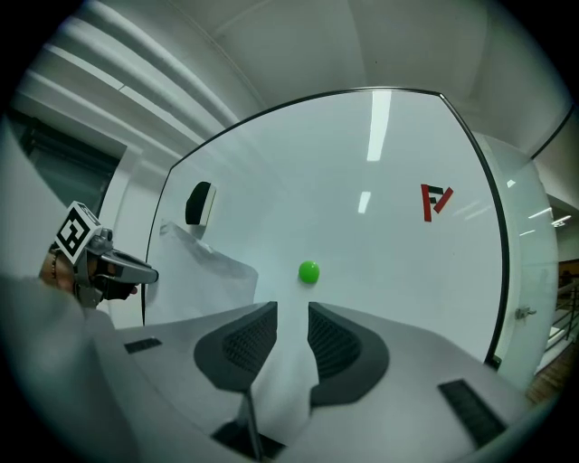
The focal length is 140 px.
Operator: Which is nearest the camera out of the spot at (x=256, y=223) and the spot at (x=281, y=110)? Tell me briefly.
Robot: The spot at (x=256, y=223), by the look of it.
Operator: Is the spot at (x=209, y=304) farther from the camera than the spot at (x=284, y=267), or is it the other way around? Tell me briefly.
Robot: The spot at (x=209, y=304) is the more distant one.
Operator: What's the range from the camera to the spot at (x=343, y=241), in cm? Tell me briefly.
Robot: Roughly 18.1 cm.
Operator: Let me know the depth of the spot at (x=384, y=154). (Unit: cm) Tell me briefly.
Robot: 18.1 cm.
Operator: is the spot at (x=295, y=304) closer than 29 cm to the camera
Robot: Yes.
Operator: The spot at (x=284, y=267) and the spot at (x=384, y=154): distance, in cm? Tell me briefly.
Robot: ~24.5 cm
